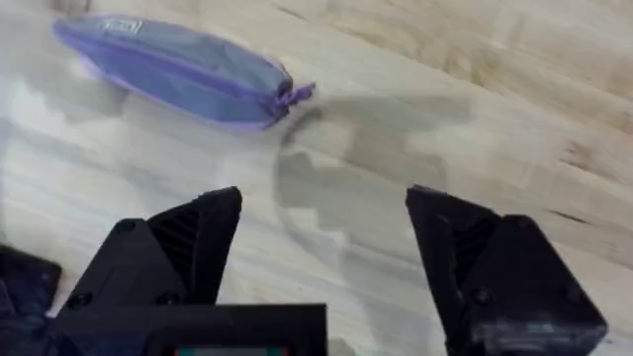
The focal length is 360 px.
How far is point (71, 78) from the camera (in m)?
0.410
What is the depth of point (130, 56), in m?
0.326
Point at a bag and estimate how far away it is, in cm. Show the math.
Pixel: (174, 64)
Endpoints: (166, 103), (193, 30)
Span in the image = sqrt((193 - 166)^2 + (103 - 30)^2) = 78 px
Real span ≈ 7.6 cm
Depth = focal length * real span / span in the image = 360 * 7.6 / 78 = 35.1 cm
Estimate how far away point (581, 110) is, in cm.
41.5
